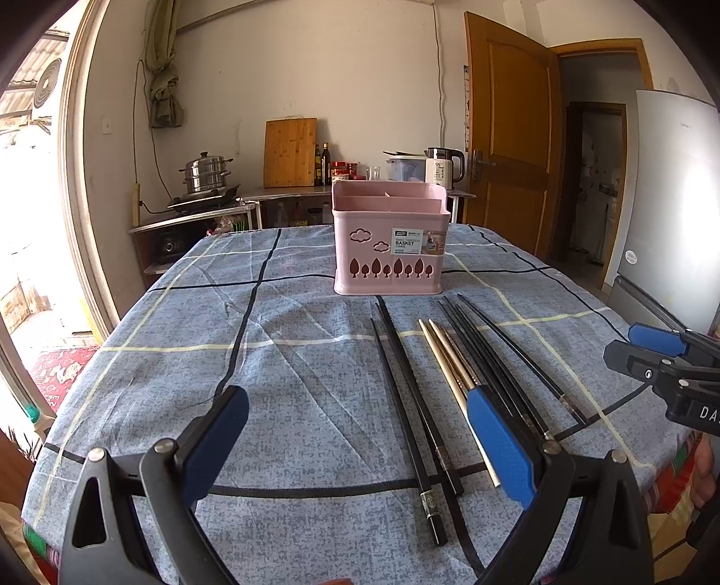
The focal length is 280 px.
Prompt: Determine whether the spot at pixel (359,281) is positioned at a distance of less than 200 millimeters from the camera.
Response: No.

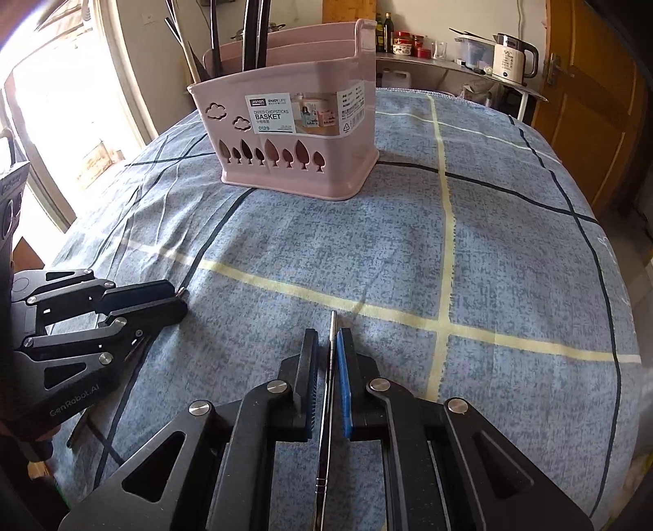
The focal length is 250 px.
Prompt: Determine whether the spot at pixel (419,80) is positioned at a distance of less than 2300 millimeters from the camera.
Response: Yes.

